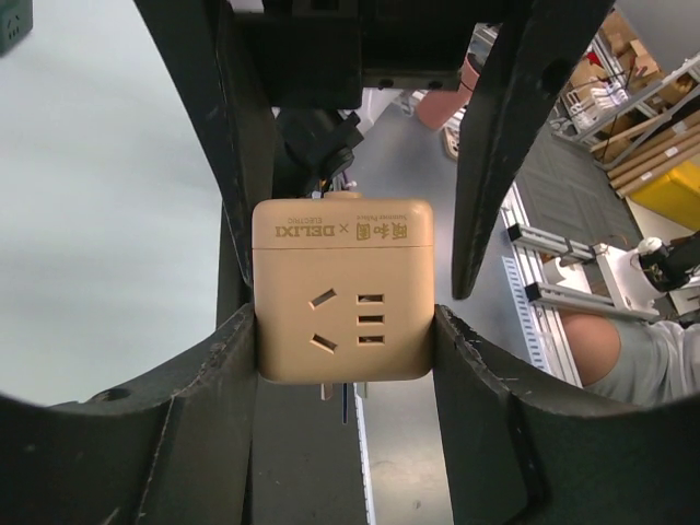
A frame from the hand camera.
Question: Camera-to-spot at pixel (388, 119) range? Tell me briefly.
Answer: Maybe 749 mm.

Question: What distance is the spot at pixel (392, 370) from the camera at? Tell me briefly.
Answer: Approximately 131 mm.

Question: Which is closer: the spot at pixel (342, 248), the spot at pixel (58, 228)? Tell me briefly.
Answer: The spot at pixel (342, 248), it seems.

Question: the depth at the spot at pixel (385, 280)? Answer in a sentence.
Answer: It's 129 mm away.

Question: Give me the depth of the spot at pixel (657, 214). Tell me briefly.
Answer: 3919 mm, roughly.

